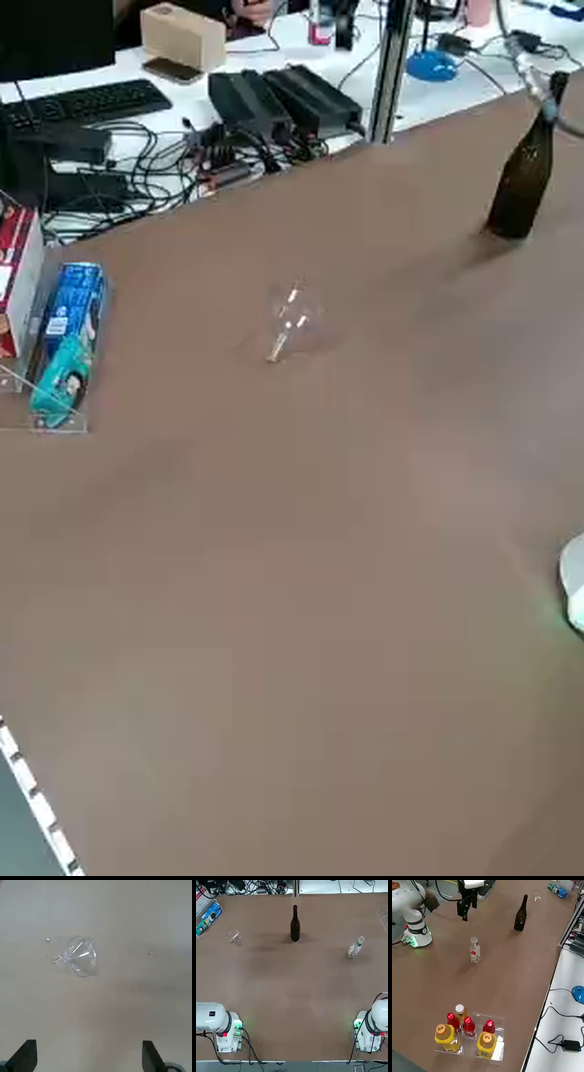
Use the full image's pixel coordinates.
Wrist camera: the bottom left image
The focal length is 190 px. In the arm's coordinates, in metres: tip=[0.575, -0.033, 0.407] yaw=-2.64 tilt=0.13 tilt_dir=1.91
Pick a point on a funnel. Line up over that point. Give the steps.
Funnel: at (81, 956)
Spot straight below the gripper: (102, 965)
Offset right in the image ≈ -0.064 m
Offset up in the image ≈ 0.026 m
Image right, in the arm's axes = (cos(yaw), sin(yaw)) = (cos(-2.64), sin(-2.64)) = (-0.877, -0.481)
Image up, in the arm's axes = (-sin(yaw), cos(yaw)) = (0.481, -0.877)
Move = offset right · image right + offset up · image up = -0.064 · (-0.877, -0.481) + 0.026 · (0.481, -0.877) = (0.069, 0.008) m
Goal = tip + move = (0.575, -0.033) + (0.069, 0.008) = (0.644, -0.025) m
Length of the move = √(0.069² + 0.008²) = 0.069 m
Lined up to begin with (within 0.02 m)? 0.069 ≥ 0.02, so no
